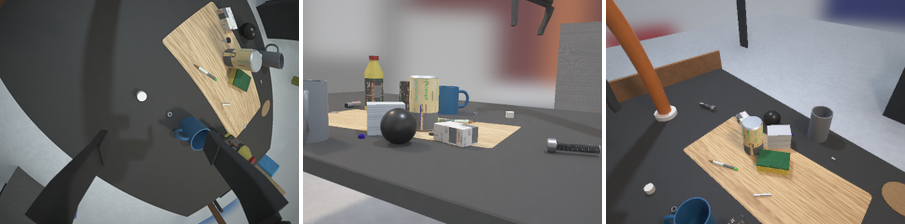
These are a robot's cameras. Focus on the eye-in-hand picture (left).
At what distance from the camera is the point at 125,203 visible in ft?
5.059

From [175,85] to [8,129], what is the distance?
165.4 centimetres

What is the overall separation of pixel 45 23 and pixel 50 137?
347mm

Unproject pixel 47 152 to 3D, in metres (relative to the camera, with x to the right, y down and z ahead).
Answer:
(-1.041, 0.407, 1.007)

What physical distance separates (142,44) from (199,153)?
45.6cm

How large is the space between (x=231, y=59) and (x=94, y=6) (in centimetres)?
41.6

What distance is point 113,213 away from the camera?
162.7 cm

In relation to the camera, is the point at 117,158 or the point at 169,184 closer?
the point at 117,158

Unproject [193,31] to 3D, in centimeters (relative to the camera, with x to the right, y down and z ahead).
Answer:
(12.8, -23.2, 31.5)

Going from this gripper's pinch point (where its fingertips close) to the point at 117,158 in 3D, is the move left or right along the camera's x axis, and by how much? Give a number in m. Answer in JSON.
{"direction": "left", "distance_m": 0.117}

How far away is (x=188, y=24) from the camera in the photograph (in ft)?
0.996

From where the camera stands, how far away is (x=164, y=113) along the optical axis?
392 mm

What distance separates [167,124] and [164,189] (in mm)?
363

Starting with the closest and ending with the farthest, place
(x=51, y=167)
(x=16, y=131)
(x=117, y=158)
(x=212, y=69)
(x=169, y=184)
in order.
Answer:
1. (x=212, y=69)
2. (x=117, y=158)
3. (x=169, y=184)
4. (x=16, y=131)
5. (x=51, y=167)

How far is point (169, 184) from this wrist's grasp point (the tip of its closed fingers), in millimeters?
538

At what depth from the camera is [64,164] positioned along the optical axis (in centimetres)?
110.3

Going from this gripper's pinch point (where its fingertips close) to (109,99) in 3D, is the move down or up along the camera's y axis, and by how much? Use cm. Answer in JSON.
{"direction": "up", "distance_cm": 5.9}

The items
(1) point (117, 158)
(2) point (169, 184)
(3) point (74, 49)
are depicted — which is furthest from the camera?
(2) point (169, 184)

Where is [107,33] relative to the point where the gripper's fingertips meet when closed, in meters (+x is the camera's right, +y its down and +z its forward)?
(-0.111, -0.220, 0.167)

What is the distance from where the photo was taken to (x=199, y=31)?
1.037ft

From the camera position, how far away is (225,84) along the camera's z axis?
1.322ft

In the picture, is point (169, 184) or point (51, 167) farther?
point (51, 167)

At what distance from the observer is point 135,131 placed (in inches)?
15.48

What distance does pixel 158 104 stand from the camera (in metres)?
0.376

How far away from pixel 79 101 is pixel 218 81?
1.429 feet

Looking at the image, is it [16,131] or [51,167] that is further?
[51,167]

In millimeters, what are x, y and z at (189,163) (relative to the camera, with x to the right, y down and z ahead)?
(169, 217, 508)
